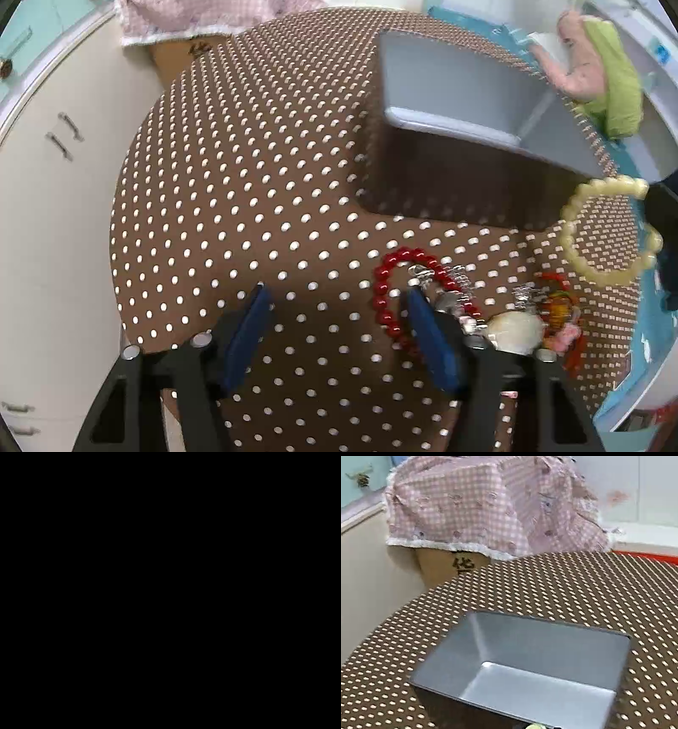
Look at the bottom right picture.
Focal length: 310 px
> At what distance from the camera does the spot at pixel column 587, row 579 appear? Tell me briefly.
It's roughly 418 mm from the lens.
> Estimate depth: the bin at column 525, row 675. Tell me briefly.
Close to 277 mm.
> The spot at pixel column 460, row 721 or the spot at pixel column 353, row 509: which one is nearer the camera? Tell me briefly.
The spot at pixel column 460, row 721.
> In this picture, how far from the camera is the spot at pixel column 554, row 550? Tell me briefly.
About 1335 mm.
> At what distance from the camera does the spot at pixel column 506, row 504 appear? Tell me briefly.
Roughly 924 mm.
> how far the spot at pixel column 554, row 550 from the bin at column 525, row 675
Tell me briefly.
Looks like 1105 mm.
